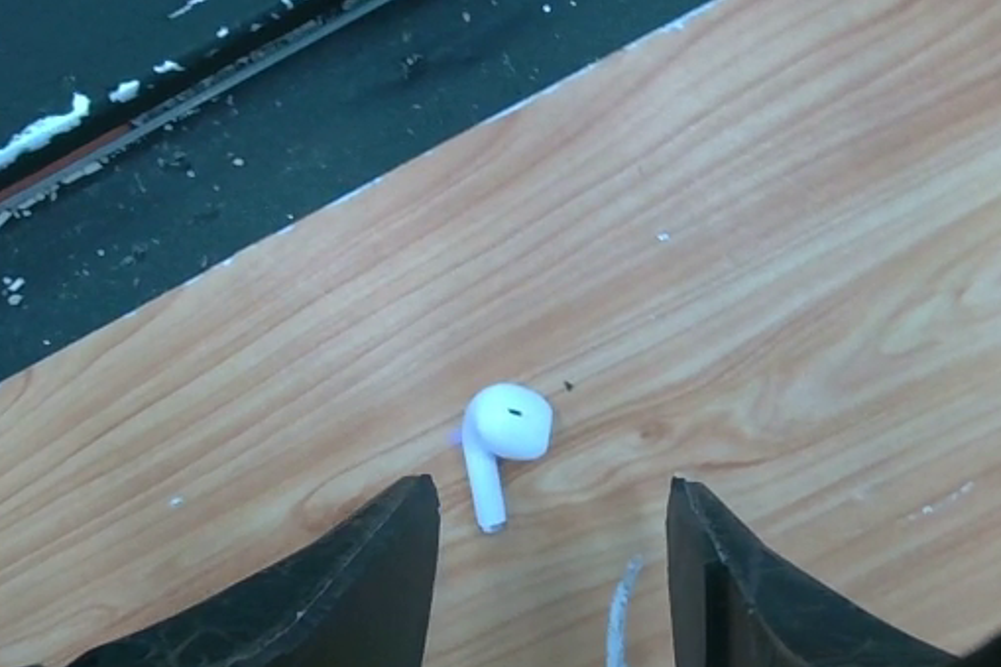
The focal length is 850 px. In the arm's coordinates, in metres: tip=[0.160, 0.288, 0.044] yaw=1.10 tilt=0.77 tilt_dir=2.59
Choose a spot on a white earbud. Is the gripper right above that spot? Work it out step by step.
White earbud: pixel (504, 435)
Where the gripper would land: (538, 471)
Gap right in the picture ≈ -0.007 m
Gap up in the picture ≈ 0.009 m
Picture right, in the arm's axes = (cos(yaw), sin(yaw)) = (cos(1.10), sin(1.10)) = (0.454, 0.891)
Picture up, in the arm's axes = (-sin(yaw), cos(yaw)) = (-0.891, 0.454)
Move = gap right × picture right + gap up × picture up = -0.007 × (0.454, 0.891) + 0.009 × (-0.891, 0.454) = (-0.011, -0.002) m
New position = tip + move = (0.160, 0.288) + (-0.011, -0.002) = (0.149, 0.286) m
Distance to move = √((-0.011)² + (-0.002)²) = 0.011 m
Lined up (within 0.02 m)? 0.011 < 0.02, so yes
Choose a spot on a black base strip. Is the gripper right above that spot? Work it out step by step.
Black base strip: pixel (48, 115)
Where the gripper would land: (538, 471)
Gap right in the picture ≈ -0.100 m
Gap up in the picture ≈ 0.076 m
Picture right, in the arm's axes = (cos(yaw), sin(yaw)) = (cos(1.10), sin(1.10)) = (0.454, 0.891)
Picture up, in the arm's axes = (-sin(yaw), cos(yaw)) = (-0.891, 0.454)
Move = gap right × picture right + gap up × picture up = -0.100 × (0.454, 0.891) + 0.076 × (-0.891, 0.454) = (-0.113, -0.055) m
New position = tip + move = (0.160, 0.288) + (-0.113, -0.055) = (0.047, 0.233) m
Distance to move = √((-0.113)² + (-0.055)²) = 0.126 m
Lined up (within 0.02 m)? 0.126 ≥ 0.02, so no
